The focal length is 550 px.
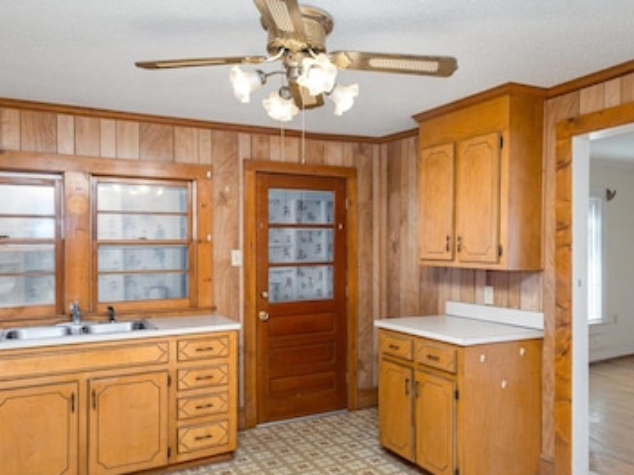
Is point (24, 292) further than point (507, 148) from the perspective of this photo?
Yes

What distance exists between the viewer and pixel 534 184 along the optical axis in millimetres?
3229

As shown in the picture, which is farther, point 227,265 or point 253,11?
point 227,265

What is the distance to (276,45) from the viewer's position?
6.40 ft

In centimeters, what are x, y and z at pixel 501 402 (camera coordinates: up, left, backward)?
(-96, -108, -309)

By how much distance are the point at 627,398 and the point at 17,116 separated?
5.43 m

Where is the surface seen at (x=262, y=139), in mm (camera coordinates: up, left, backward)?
(782, 425, -4460)

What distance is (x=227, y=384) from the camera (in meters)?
3.67

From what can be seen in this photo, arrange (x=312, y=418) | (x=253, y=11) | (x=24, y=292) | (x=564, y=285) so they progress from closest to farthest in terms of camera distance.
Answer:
(x=253, y=11)
(x=564, y=285)
(x=24, y=292)
(x=312, y=418)

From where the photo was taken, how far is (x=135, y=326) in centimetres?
385

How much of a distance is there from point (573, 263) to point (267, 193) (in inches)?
94.6

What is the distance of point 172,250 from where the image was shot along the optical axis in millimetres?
4240

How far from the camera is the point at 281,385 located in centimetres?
448

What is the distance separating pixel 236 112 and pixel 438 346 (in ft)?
6.97

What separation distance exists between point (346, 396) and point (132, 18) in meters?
3.44

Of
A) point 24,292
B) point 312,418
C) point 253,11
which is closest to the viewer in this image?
point 253,11

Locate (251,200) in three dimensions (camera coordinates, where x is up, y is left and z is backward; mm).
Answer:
(287, 503, -4379)

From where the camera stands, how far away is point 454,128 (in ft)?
11.8

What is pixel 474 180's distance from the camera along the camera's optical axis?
340 cm

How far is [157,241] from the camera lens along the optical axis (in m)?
4.15

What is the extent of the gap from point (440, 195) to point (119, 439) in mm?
2535

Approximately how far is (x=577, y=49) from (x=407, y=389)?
2.18 m
